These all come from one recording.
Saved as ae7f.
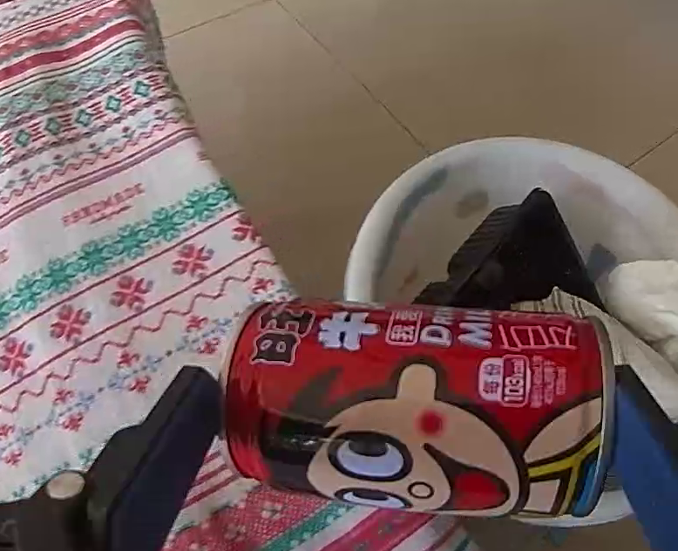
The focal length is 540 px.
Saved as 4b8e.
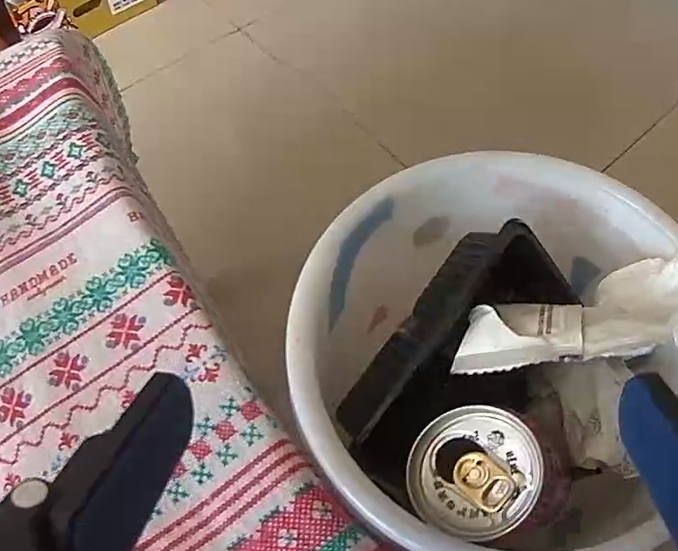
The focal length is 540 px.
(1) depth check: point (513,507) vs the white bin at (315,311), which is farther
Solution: the white bin at (315,311)
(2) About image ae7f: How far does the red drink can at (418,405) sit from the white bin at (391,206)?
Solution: ~13.8cm
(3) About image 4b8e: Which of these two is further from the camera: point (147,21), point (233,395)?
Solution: point (147,21)
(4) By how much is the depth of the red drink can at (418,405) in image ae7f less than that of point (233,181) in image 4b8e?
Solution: 54.1cm
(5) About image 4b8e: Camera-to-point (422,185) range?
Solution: ~23.4cm
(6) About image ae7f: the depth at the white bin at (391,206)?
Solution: ~23.1cm
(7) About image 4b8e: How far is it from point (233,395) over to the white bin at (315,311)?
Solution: ~4.5cm
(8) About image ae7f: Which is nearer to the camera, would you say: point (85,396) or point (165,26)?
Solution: point (85,396)
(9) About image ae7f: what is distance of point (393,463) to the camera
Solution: ~10.5cm
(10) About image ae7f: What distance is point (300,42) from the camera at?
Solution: ~75.7cm
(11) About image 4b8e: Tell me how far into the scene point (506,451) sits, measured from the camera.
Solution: ~16.5cm
